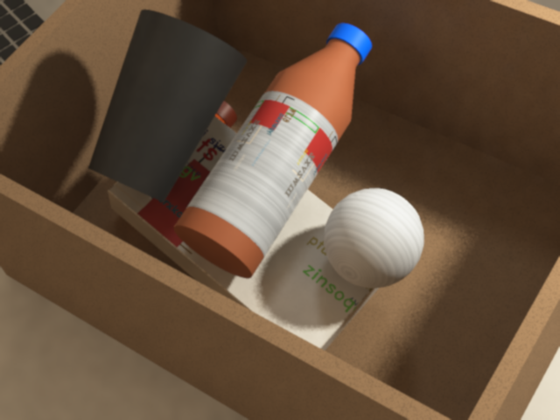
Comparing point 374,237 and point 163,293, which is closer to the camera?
point 163,293

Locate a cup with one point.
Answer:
(163,102)

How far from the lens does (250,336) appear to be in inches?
20.97

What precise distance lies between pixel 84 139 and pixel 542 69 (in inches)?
13.97

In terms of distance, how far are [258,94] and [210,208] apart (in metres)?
0.25

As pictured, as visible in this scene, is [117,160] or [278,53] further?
[278,53]

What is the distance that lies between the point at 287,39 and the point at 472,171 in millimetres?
194

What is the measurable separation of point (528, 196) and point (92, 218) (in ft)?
1.16

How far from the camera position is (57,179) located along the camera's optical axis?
75.1 centimetres

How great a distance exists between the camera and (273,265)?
0.66 meters

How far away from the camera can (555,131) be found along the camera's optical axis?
71.1 centimetres

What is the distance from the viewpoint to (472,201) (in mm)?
756

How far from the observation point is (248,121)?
0.64 meters

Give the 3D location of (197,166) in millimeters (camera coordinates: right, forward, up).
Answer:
(-60, 687, 31)

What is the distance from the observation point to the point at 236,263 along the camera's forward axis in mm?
619

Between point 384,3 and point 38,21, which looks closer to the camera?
point 384,3

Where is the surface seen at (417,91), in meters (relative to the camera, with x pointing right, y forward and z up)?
(0.111, 0.768, 0.096)

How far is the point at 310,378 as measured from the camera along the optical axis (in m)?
0.53
